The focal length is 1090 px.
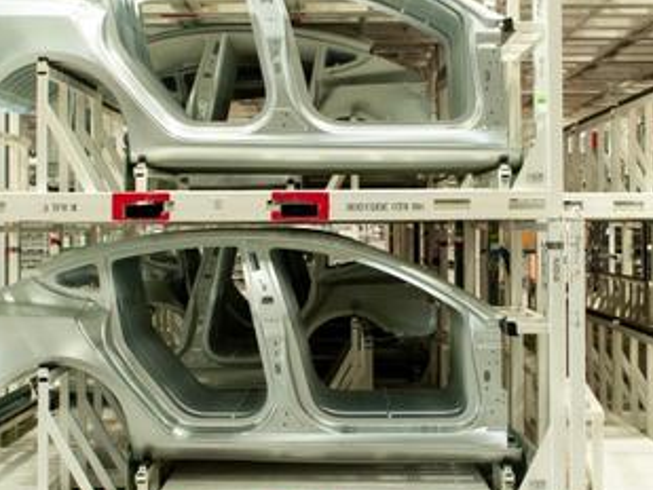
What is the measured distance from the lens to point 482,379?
5.14 metres

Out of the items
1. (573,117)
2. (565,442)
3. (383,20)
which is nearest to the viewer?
(565,442)

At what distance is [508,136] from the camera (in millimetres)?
5340

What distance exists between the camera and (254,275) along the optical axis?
5168mm

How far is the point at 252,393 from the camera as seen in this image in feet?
19.8

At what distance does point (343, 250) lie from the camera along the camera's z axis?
5078 millimetres

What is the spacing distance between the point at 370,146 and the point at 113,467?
2.43 metres

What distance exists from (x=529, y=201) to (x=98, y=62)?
2106 millimetres

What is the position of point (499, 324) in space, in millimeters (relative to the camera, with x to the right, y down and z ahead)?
(826, 379, 5171)

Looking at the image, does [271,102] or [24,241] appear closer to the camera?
[271,102]

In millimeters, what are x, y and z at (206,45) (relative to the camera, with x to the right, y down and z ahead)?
(-702, -1158, 6453)

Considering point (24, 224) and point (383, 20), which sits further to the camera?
point (383, 20)

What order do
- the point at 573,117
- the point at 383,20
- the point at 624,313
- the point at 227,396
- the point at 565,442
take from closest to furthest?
the point at 565,442
the point at 227,396
the point at 383,20
the point at 624,313
the point at 573,117

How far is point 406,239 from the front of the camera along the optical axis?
34.4 ft

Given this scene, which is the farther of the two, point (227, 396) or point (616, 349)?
point (616, 349)

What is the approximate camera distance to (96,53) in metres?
5.15

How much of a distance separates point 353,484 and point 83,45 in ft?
8.21

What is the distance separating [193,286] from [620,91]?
5.91 metres

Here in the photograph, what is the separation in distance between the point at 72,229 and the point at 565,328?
13.4ft

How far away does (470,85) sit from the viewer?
5315mm

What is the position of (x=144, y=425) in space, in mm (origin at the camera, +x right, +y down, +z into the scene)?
(-859, 855, 5102)

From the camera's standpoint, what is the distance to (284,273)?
5.27m

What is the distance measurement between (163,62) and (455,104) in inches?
79.0
